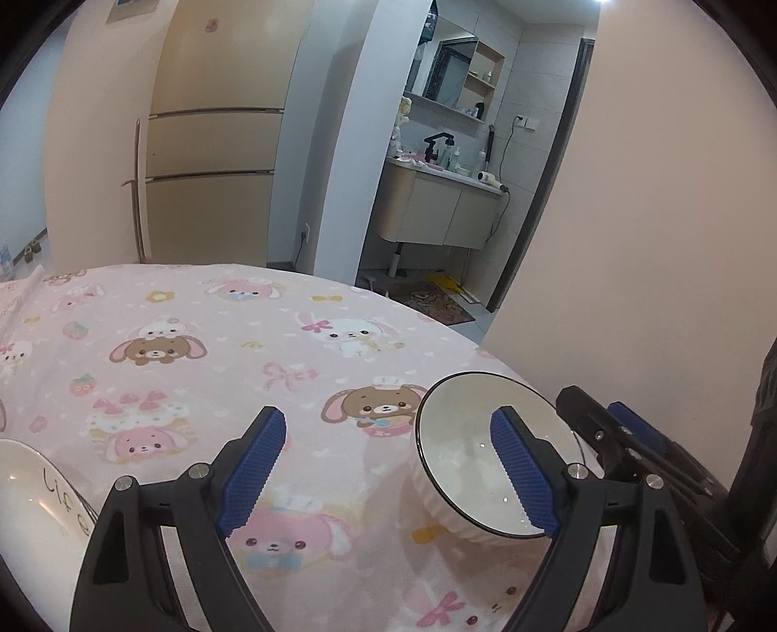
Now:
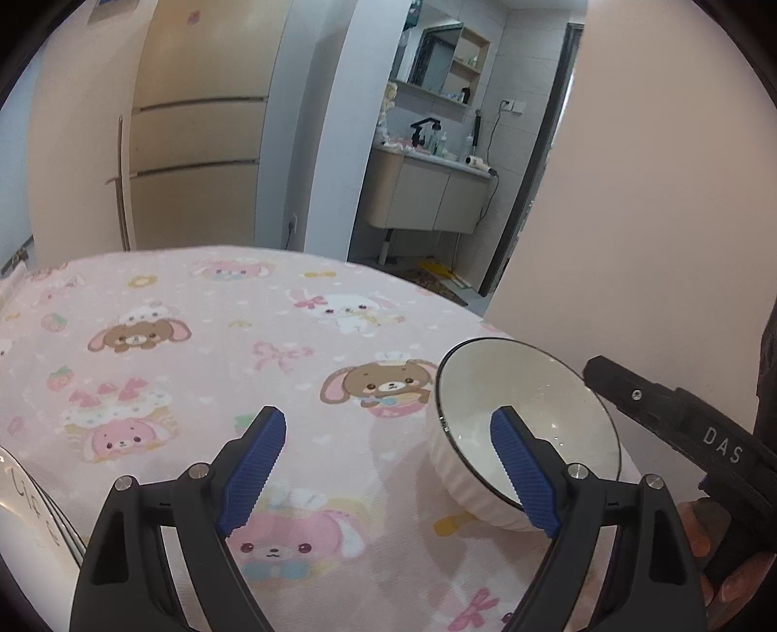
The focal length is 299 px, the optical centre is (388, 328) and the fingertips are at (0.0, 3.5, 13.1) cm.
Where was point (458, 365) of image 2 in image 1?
[441, 397]
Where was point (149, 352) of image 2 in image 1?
[168, 367]
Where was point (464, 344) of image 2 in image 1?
[448, 378]
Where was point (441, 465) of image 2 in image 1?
[417, 482]
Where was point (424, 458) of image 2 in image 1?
[408, 474]
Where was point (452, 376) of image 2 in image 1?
[434, 407]
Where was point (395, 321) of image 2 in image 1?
[394, 347]
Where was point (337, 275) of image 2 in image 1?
[344, 299]
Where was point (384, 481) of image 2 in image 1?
[372, 492]
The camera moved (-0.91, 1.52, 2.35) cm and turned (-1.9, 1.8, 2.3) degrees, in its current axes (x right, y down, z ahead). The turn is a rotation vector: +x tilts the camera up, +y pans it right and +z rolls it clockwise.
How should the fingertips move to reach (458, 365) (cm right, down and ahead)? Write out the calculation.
In image 1: (441, 397)
Lens distortion: small
Corrected for the turn = (441, 397) rotated by (1.9, -1.8, -2.3) degrees = (434, 384)
Disparity in x = 434 - 458 = -24 px
Pixels from centre = 434 - 388 = 46 px
Depth = (focal length * move right - pixels from centre * move ahead) / disparity = (299 * (-0.91) - 46 * 2.35) / (-24) = (-272.09 - 108.1) / (-24) = -380.19 / (-24) = 15.8 cm
Right of the camera = (x - centre x) * depth / focal length = (458 - 388) * 15.8 / 299 = 3.7 cm
Down from the camera = (y - centre y) * depth / focal length = (365 - 328) * 15.8 / 299 = 2.0 cm
From the fingertips = (right, down, depth) - fingertips = (3.7, 2.0, 15.8) - (0.0, 3.5, 13.1) = (3.7, -1.5, 2.7) cm
Would the fingertips close on that exact spot? no
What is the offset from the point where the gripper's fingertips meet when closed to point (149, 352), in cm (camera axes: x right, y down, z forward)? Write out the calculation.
In image 1: (168, 367)
Lens distortion: too large to triangulate
Estimated depth ≈ 17.2 cm
Right of the camera ≈ -18.0 cm
Down from the camera ≈ 1.8 cm
From the fingertips = (right, down, depth) - fingertips = (-18.0, 1.8, 17.2) - (0.0, 3.5, 13.1) = (-18.0, -1.7, 4.1) cm
Would the fingertips close on that exact spot? no
